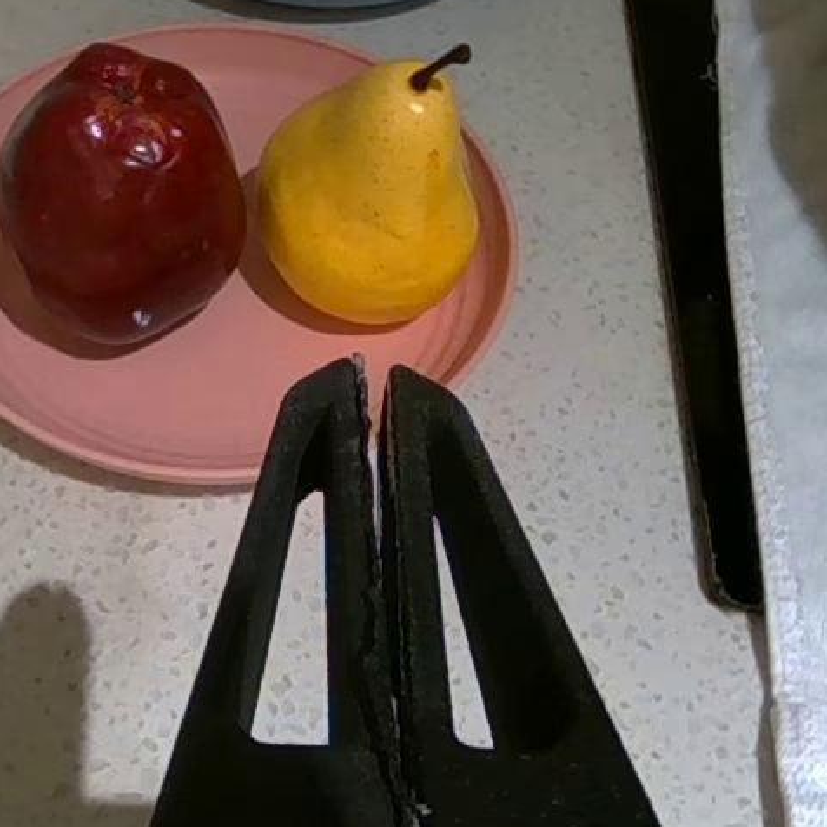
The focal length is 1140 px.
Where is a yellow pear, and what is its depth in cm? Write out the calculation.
Location: (365, 178)
Edge pixels: (361, 75), (374, 323)
Span in pixels = √((374 − 361)² + (323 − 75)²) = 248 px
True span ≈ 7.8 cm
Depth = focal length × true span ÷ span in pixels = 1140 × 7.8 ÷ 248 = 35.9 cm
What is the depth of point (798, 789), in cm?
30.4
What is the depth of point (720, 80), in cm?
44.7
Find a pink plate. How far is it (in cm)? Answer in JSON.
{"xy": [157, 409], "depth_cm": 36.0}
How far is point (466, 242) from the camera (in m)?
0.355
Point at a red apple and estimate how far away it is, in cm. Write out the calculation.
Location: (119, 200)
Edge pixels: (56, 77), (188, 315)
Span in pixels = √((188 − 56)² + (315 − 77)²) = 272 px
True span ≈ 7.9 cm
Depth = focal length × true span ÷ span in pixels = 1140 × 7.9 ÷ 272 = 33.1 cm
